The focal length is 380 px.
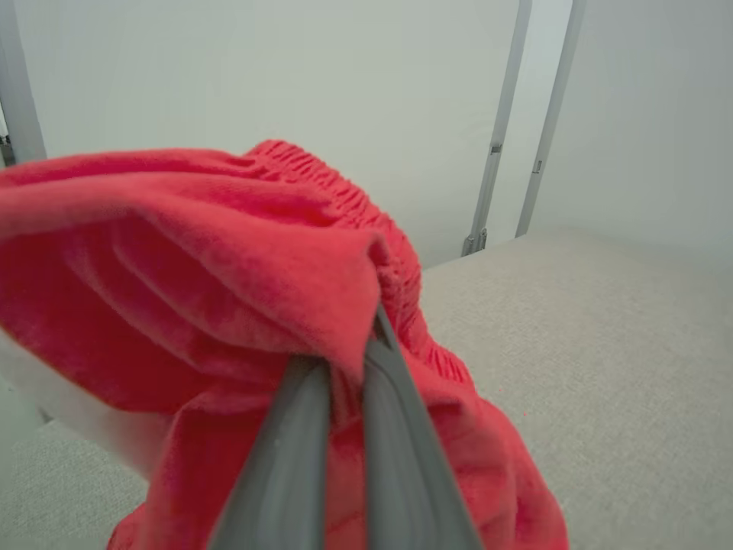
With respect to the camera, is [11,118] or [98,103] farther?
[98,103]

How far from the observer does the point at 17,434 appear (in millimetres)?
527

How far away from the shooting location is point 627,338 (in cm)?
45.0

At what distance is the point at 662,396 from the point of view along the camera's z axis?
14.40 inches

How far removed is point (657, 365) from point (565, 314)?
112mm

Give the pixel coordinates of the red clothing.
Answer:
(169, 252)

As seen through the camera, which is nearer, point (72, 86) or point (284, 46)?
point (72, 86)

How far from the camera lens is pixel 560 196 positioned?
1.04 metres

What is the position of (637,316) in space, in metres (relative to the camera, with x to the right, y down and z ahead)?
(0.358, 0.055, 0.501)

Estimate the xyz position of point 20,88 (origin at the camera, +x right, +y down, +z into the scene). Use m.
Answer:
(-0.398, -0.215, 0.394)

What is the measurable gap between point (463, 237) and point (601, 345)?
0.81m

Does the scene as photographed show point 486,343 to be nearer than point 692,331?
Yes

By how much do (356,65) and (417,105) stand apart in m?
0.20

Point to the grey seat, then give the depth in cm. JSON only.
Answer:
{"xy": [628, 367], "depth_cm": 39.9}

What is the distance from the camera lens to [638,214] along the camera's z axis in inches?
35.57

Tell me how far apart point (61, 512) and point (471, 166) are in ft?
3.57

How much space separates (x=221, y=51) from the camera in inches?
20.52

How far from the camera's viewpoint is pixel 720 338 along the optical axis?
477 mm

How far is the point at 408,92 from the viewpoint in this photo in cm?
79.5
